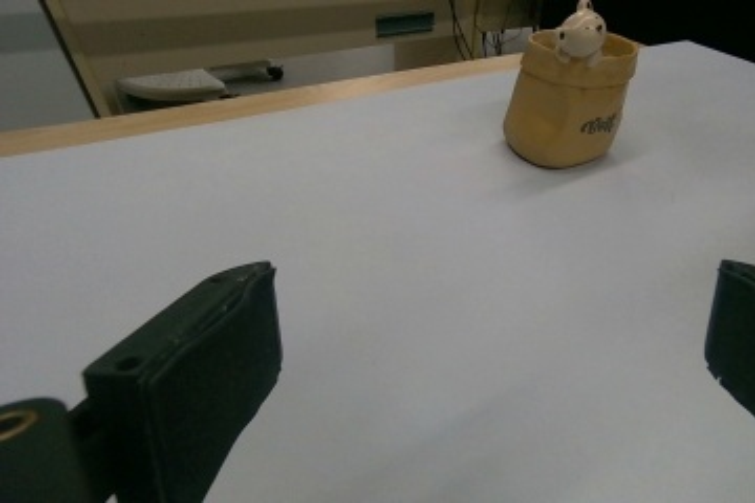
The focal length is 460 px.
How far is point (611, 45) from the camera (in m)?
0.33
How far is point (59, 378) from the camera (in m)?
0.18
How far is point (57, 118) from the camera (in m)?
1.12
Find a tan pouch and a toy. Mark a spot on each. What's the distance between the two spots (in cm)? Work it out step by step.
Tan pouch: pixel (567, 103), depth: about 29.8 cm
Toy: pixel (581, 30), depth: about 26.4 cm
Difference in the image plane: about 3.2 cm
Depth difference = 29.8 - 26.4 = 3.4 cm
Distance = sqrt(difference in the image plane^2 + depth difference^2) = sqrt(3.2^2 + 3.4^2) = 4.7 cm
